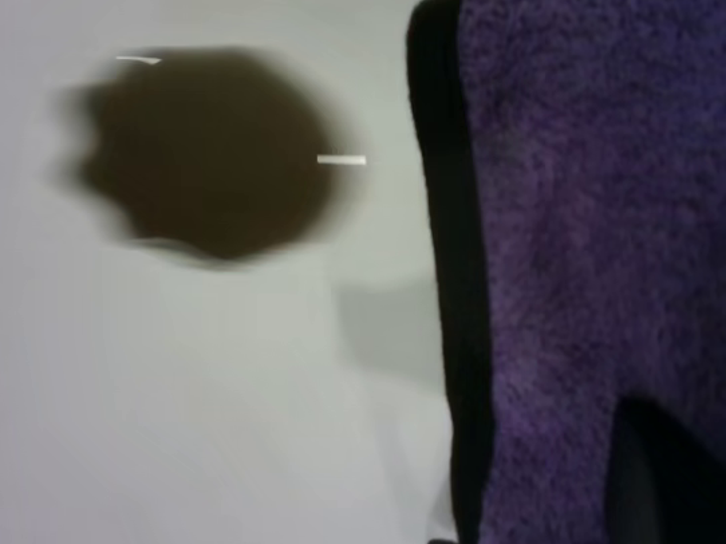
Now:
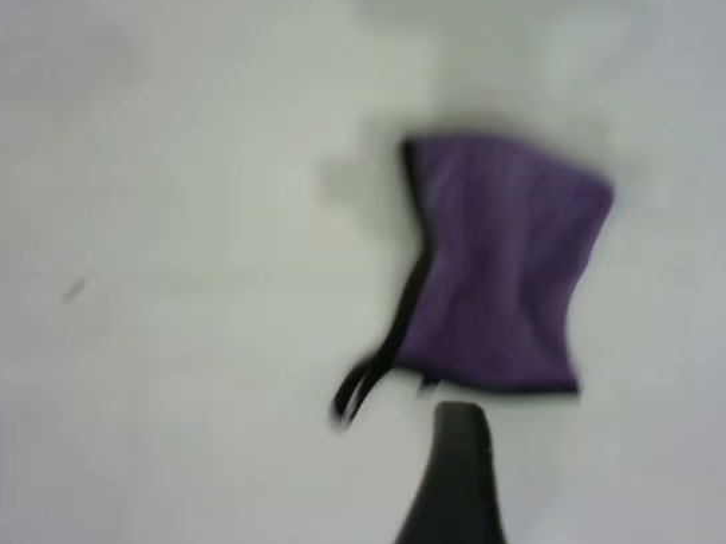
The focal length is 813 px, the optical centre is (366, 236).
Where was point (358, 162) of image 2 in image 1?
out of view
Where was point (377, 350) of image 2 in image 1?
out of view
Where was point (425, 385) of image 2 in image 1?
out of view
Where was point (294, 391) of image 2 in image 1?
out of view
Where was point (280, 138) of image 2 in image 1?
out of view
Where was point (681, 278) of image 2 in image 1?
out of view
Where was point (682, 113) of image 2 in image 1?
out of view
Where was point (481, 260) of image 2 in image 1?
out of view
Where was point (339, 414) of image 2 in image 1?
out of view
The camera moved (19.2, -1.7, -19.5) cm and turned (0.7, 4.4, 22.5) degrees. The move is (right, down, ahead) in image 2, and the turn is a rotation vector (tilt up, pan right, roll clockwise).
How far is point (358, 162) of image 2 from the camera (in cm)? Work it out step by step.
In image 1: out of view, so can't triangulate
Depth ≈ 40.2 cm
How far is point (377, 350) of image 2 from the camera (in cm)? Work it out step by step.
In image 1: out of view, so can't triangulate
Depth ≈ 42.4 cm
